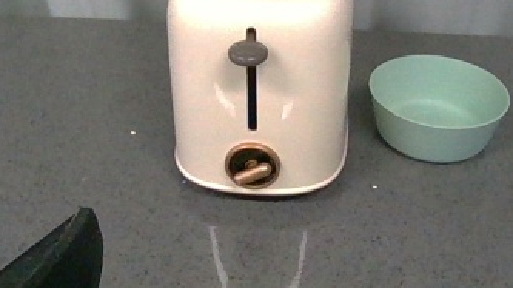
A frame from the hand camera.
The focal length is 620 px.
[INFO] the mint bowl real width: 4.5 in.
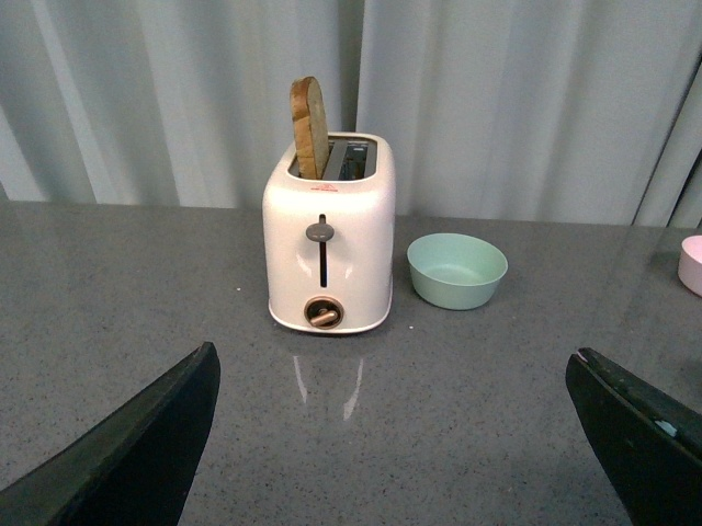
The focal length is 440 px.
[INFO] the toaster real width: 4.8 in.
